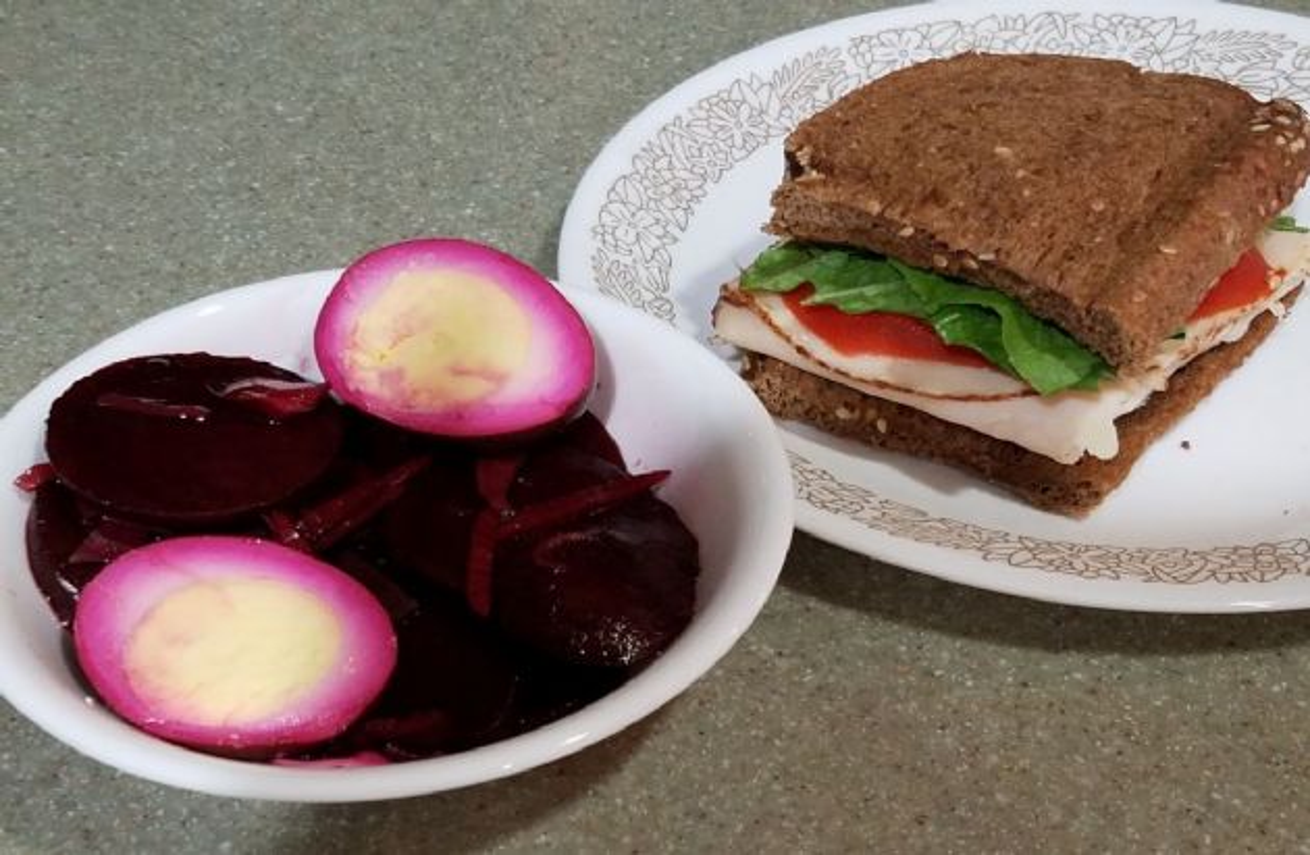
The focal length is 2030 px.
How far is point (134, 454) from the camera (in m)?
0.347
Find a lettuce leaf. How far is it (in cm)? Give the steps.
Location: (932, 306)
Edges: (766, 252), (1111, 373)
Apparent size = sqrt((1111 - 766)**2 + (373 - 252)**2) = 366 px
Actual size ~ 8.0 cm
Distance from the camera = focal length * actual size / apparent size = 2030 * 8.0 / 366 = 44.4 cm
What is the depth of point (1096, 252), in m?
0.435
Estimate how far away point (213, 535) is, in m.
0.342
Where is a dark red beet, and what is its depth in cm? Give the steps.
Location: (186, 439)
Edges: (46, 433), (337, 446)
Apparent size = sqrt((337 - 46)**2 + (446 - 433)**2) = 291 px
Actual size ~ 5.0 cm
Distance from the camera = focal length * actual size / apparent size = 2030 * 5.0 / 291 = 34.9 cm
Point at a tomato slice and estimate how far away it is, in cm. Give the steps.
Location: (878, 333)
Edges: (787, 306), (992, 367)
Apparent size = sqrt((992 - 787)**2 + (367 - 306)**2) = 214 px
Actual size ~ 4.8 cm
Distance from the camera = focal length * actual size / apparent size = 2030 * 4.8 / 214 = 45.5 cm
